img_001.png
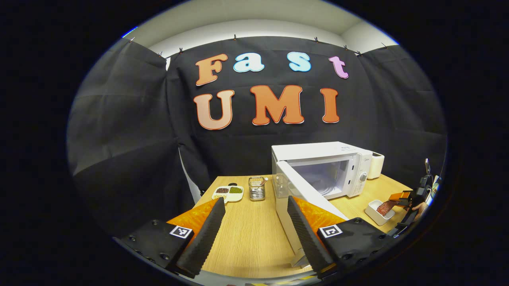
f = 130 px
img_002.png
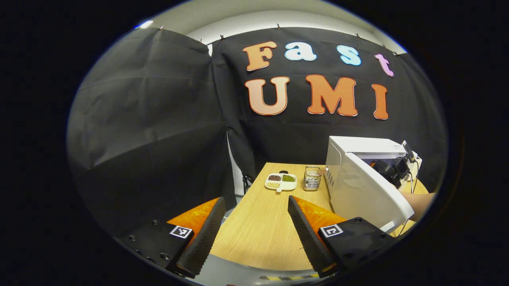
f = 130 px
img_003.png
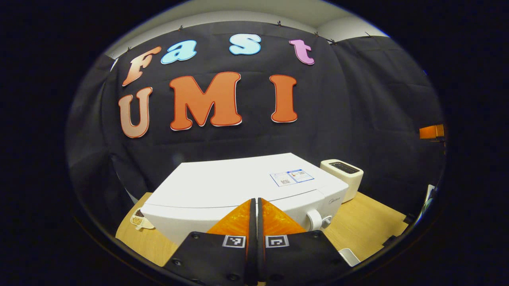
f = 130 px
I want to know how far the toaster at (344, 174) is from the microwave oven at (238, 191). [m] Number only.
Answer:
0.412
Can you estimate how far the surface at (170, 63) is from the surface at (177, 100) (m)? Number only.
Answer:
0.297
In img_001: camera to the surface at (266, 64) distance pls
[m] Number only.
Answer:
0.765
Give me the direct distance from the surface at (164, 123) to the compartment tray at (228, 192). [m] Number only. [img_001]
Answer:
0.765
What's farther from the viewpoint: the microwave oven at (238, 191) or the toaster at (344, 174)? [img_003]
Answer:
toaster
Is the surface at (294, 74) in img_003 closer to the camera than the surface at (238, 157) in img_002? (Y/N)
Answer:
Y
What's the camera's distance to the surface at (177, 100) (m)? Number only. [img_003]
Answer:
0.502
